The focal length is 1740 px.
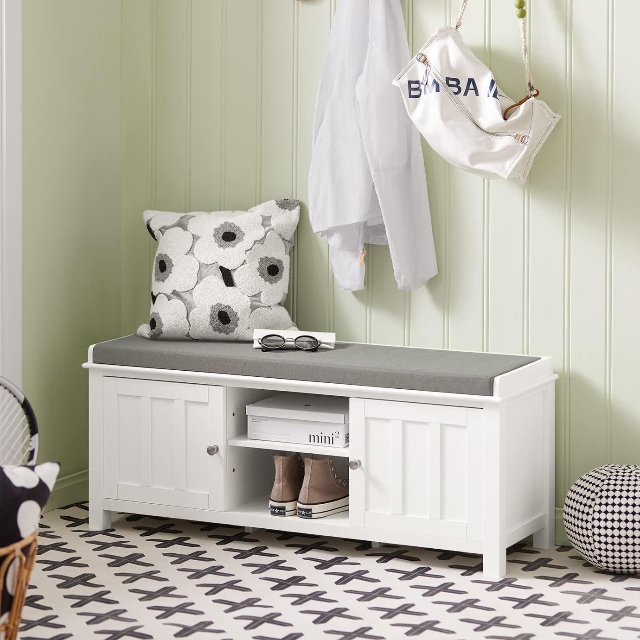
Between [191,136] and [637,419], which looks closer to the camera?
[637,419]

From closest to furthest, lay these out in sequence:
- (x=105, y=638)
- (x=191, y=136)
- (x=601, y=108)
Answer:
(x=105, y=638), (x=601, y=108), (x=191, y=136)

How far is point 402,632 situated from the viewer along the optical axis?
155 inches

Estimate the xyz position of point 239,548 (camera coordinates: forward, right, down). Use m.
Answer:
(5.02, -0.23, 0.66)

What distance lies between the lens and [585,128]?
4.96m

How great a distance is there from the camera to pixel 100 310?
240 inches

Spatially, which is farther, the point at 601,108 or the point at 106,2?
the point at 106,2

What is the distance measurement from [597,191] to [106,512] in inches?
70.9

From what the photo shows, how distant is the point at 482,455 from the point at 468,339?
0.83 meters

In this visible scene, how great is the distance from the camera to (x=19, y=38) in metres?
5.30

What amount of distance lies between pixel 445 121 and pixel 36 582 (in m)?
1.64

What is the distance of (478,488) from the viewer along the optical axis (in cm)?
454

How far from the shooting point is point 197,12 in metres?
5.83

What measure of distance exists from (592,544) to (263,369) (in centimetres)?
106

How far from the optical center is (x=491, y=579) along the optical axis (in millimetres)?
4537

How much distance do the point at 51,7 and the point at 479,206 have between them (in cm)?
153

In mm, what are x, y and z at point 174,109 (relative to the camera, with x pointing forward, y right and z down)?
(5971, -498, -723)

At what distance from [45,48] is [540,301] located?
1767 millimetres

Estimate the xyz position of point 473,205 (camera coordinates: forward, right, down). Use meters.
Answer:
(5.23, 0.46, -0.34)

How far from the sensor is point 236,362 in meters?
4.99

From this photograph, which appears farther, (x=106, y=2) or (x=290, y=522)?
(x=106, y=2)

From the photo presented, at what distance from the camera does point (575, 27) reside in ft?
16.2

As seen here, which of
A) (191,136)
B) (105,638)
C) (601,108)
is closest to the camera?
(105,638)
